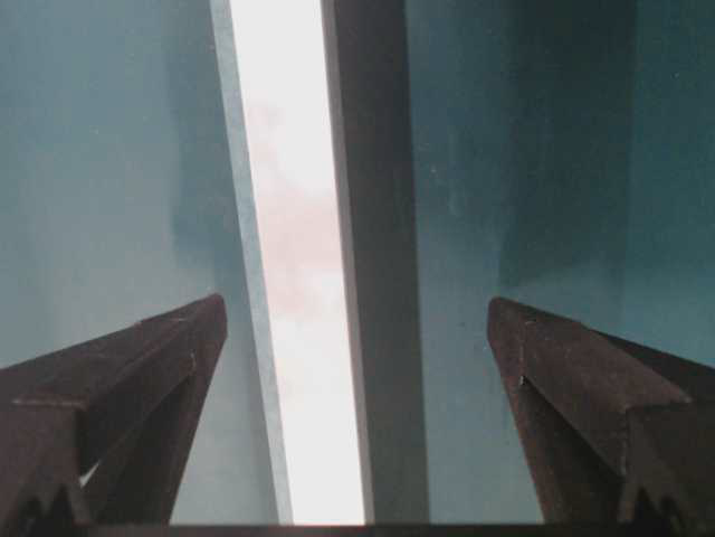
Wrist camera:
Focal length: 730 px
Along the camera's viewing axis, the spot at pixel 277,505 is 20.6 centimetres out.
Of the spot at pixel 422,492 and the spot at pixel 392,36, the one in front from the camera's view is the spot at pixel 392,36.
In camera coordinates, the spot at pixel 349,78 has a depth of 16.9 centimetres.
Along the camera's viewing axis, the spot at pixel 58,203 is 18.1 centimetres out.
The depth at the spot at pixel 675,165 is 17.2 centimetres.
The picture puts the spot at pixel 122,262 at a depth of 18.5 centimetres.
